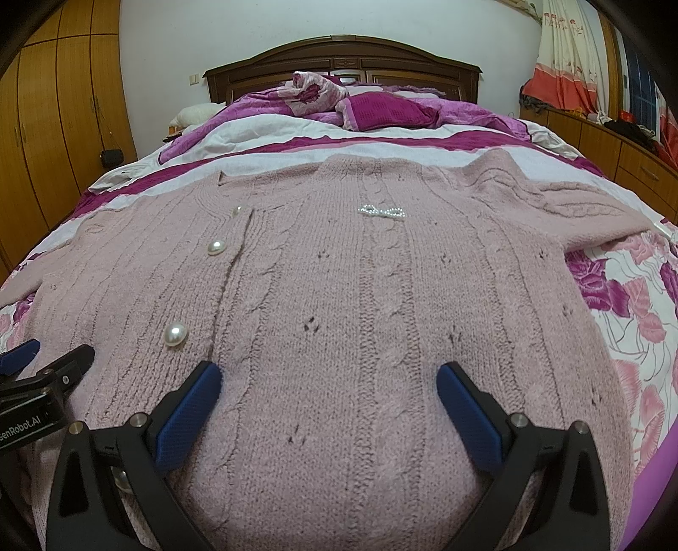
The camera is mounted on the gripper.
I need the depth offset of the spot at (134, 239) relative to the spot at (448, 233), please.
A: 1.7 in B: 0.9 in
A
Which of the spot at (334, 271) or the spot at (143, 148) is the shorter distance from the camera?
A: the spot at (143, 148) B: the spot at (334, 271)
B
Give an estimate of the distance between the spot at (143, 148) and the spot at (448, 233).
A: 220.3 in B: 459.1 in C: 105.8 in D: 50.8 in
C
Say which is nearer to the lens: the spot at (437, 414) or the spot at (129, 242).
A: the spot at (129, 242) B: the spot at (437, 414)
B
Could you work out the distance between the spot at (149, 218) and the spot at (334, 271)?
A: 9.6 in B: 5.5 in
A
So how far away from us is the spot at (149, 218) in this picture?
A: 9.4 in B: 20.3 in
A
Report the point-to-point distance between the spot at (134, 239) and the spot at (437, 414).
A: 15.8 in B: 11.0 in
B
